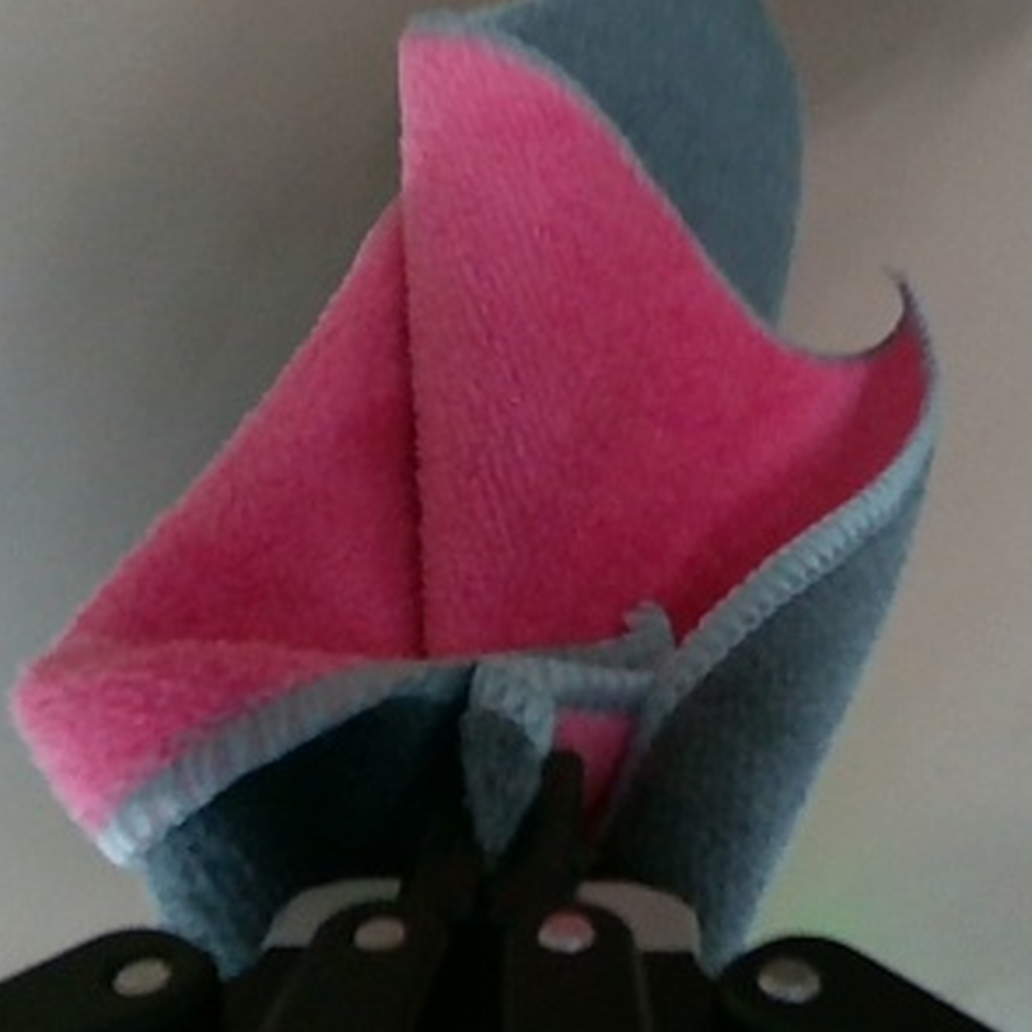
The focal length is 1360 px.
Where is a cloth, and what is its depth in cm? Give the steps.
Location: (543, 505)
Edge pixels: (301, 348), (854, 678)
Apparent size = √((854 − 301)² + (678 − 348)²) = 644 px
Real size ≈ 8.3 cm
Distance from the camera = focal length × real size / apparent size = 1360 × 8.3 / 644 = 17.5 cm
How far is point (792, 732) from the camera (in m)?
0.152
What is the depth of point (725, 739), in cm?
14.9
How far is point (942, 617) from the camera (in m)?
0.452
